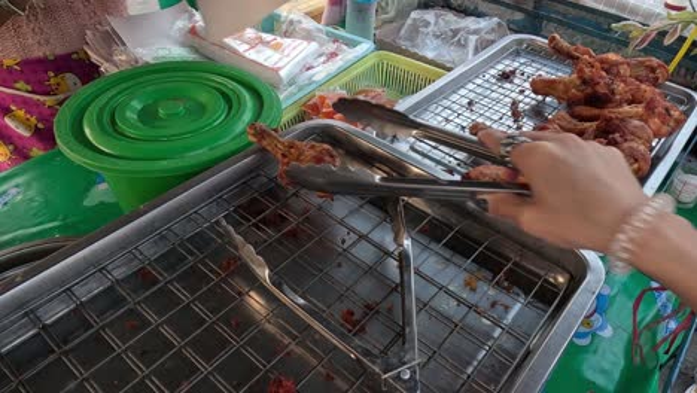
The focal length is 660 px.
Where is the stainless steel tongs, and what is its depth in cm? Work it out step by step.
Pixel: (390, 185)
Opposite edges: (286, 173), (527, 194)
Span in the image = √((527 − 286)² + (194 − 173)²) = 242 px
Physical span ≈ 20.2 cm
Depth = focal length × physical span / span in the image = 660 × 20.2 / 242 = 55.1 cm
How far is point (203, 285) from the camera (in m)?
0.560
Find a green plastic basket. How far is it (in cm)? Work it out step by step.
Pixel: (373, 78)
Opposite edges: (283, 110), (443, 70)
Span in the image = √((443 − 283)² + (110 − 70)²) = 165 px
Physical span ≈ 22.2 cm
Depth = focal length × physical span / span in the image = 660 × 22.2 / 165 = 88.8 cm
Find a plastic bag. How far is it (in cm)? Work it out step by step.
Pixel: (444, 34)
Opposite edges: (379, 34), (507, 34)
Span in the image = 507 − 379 = 128 px
Physical span ≈ 20.3 cm
Depth = focal length × physical span / span in the image = 660 × 20.3 / 128 = 104.7 cm
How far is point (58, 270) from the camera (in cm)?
53.0
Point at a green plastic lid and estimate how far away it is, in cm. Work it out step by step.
Pixel: (166, 118)
Opposite edges: (58, 136), (279, 100)
Span in the image = √((279 − 58)² + (136 − 100)²) = 224 px
Physical span ≈ 21.7 cm
Depth = focal length × physical span / span in the image = 660 × 21.7 / 224 = 63.9 cm
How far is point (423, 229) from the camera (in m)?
0.621
